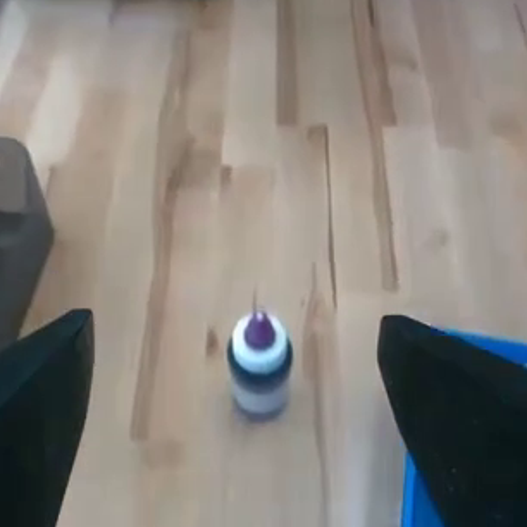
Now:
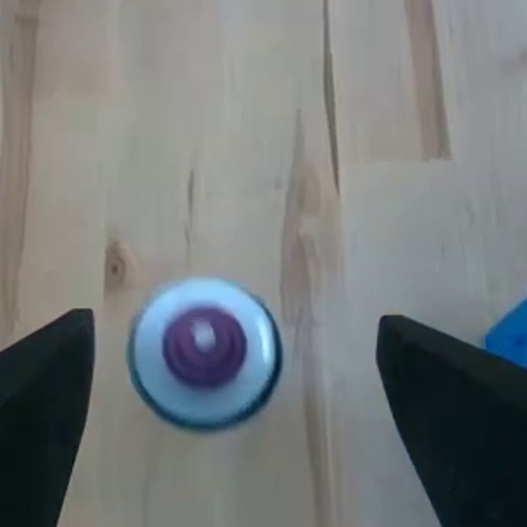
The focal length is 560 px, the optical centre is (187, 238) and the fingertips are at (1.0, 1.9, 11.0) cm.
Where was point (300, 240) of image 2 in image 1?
[314, 334]
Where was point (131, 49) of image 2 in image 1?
[223, 228]
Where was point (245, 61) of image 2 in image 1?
[285, 236]
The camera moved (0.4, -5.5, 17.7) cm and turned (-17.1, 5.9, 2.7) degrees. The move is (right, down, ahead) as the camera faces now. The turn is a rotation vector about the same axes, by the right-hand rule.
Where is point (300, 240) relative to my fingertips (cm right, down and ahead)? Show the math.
Same point in image 1: (314, 334)
Lens distortion: small
Without the rotation = (314, 334) rotated by (17.1, -5.9, -2.7) degrees = (254, 161)
Shift in y = 161 - 240 = -79 px
Pixels from centre = 161 - 238 = -77 px
Depth = (focal length * move down - pixels from centre * move ahead) / shift = (560 * (-5.5) - (-77) * 17.7) / (-79) = (-3080 - (-1362.9)) / (-79) = -1717.1 / (-79) = 21.7 cm
Right of the camera = (x - centre x) * depth / focal length = (300 - 187) * 21.7 / 560 = 4.4 cm
Down from the camera = (y - centre y) * depth / focal length = (240 - 238) * 21.7 / 560 = 0.1 cm
From the fingertips = (right, down, depth) - fingertips = (4.4, 0.1, 21.7) - (1.0, 1.9, 11.0) = (3.4, -1.8, 10.7) cm
Between the fingers? no
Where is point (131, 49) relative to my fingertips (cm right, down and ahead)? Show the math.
Same point in image 1: (223, 228)
Lens distortion: small
Without the rotation = (223, 228) rotated by (17.1, -5.9, -2.7) degrees = (161, 54)
Shift in x = 161 - 131 = 30 px
Pixels from centre = 161 - 187 = -26 px
Depth = (focal length * move right - pixels from centre * move ahead) / shift = (560 * 0.4 - (-26) * 17.7) / 30 = (224 - (-460.2)) / 30 = 684.2 / 30 = 22.8 cm
Right of the camera = (x - centre x) * depth / focal length = (131 - 187) * 22.8 / 560 = -2.3 cm
Down from the camera = (y - centre y) * depth / focal length = (49 - 238) * 22.8 / 560 = -7.7 cm
From the fingertips = (right, down, depth) - fingertips = (-2.3, -7.7, 22.8) - (1.0, 1.9, 11.0) = (-3.3, -9.6, 11.8) cm
Between the fingers? no
